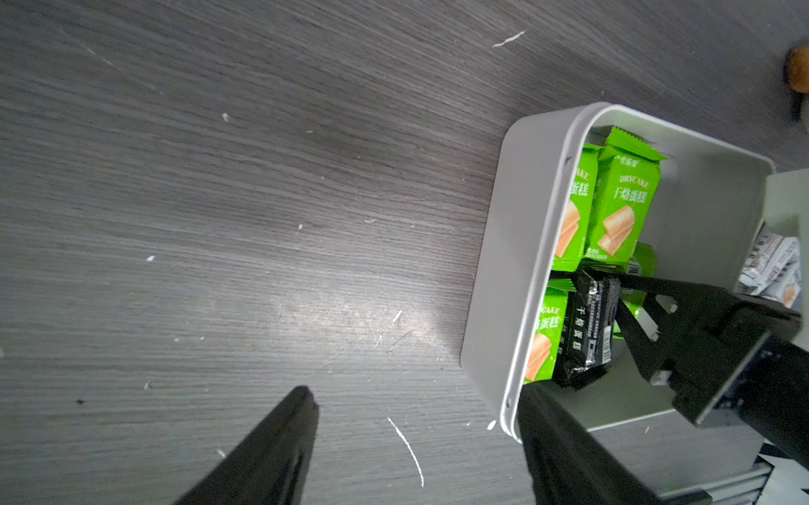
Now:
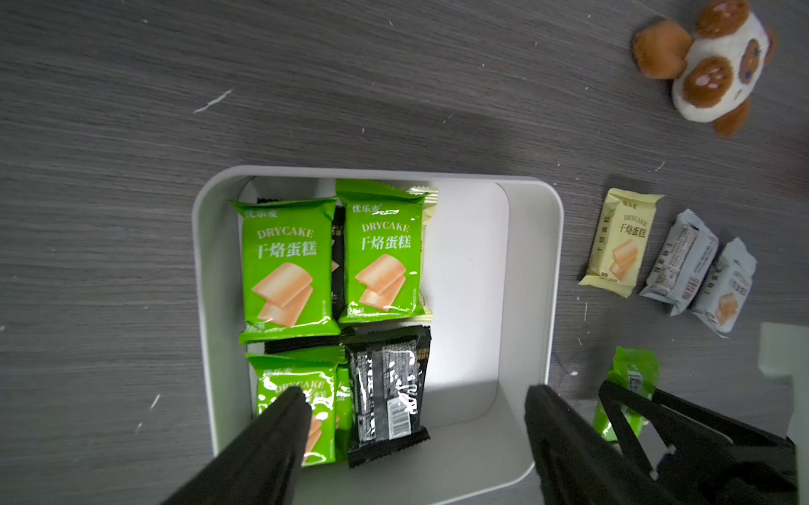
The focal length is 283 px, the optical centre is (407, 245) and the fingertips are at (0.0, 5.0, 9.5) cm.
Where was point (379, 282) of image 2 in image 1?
[615, 229]
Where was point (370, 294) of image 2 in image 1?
[605, 238]
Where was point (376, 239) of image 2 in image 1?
[625, 191]
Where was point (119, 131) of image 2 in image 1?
[435, 51]
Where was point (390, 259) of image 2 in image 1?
[628, 210]
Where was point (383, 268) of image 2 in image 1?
[621, 217]
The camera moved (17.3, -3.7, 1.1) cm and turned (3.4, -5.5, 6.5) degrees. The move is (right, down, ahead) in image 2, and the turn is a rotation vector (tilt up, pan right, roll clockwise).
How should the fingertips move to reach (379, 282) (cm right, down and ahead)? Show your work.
In image 1: (615, 229)
Lens distortion: small
With the camera's turn undone = (615, 229) rotated by (-3.4, 5.5, -6.5) degrees = (657, 218)
Disparity in x = 657 − 379 = 278 px
Pixels from centre = 657 − 407 = 250 px
Depth = (focal length × move right − pixels from centre × move ahead) ÷ disparity = (283 × 17.3 − 250 × 1.1) ÷ 278 = (4895.9 − 275) ÷ 278 = 4620.9 ÷ 278 = 16.6 cm
Right of the camera ≈ -1.6 cm
Down from the camera ≈ 2.0 cm
Offset = (right, down, depth) − fingertips = (-1.6, 2.0, 16.6) − (0.0, 5.0, 9.5) = (-1.6, -3.0, 7.1) cm
Is that point where the fingertips would close? no
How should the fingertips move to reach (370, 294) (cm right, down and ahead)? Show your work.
In image 1: (605, 238)
Lens distortion: small
With the camera's turn undone = (605, 238) rotated by (-3.4, 5.5, -6.5) degrees = (647, 229)
Disparity in x = 647 − 370 = 277 px
Pixels from centre = 647 − 407 = 240 px
Depth = (focal length × move right − pixels from centre × move ahead) ÷ disparity = (283 × 17.3 − 240 × 1.1) ÷ 277 = (4895.9 − 264) ÷ 277 = 4631.9 ÷ 277 = 16.7 cm
Right of the camera ≈ -2.2 cm
Down from the camera ≈ 2.7 cm
Offset = (right, down, depth) − fingertips = (-2.2, 2.7, 16.7) − (0.0, 5.0, 9.5) = (-2.2, -2.3, 7.2) cm
Is that point where the fingertips would close? no
